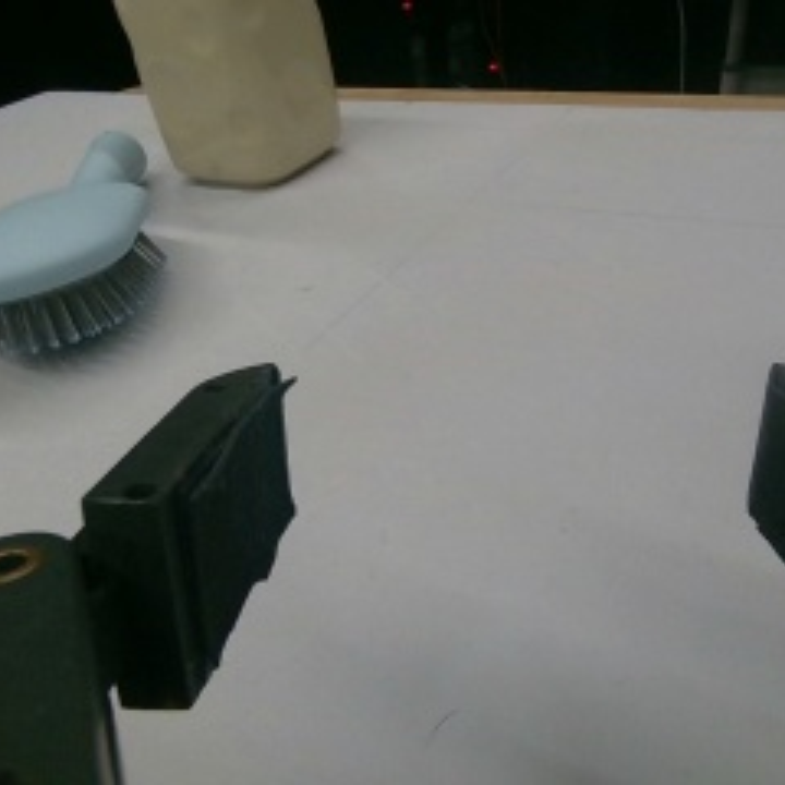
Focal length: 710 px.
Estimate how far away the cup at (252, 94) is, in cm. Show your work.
Actual size ≈ 9.6 cm
Edges: (148, 94), (335, 94)
Apparent size = 335 - 148 = 187 px
Distance from the camera = focal length × actual size / apparent size = 710 × 9.6 / 187 = 36.4 cm
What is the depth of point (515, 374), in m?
0.225
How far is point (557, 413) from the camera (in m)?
0.208
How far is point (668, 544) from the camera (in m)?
0.166
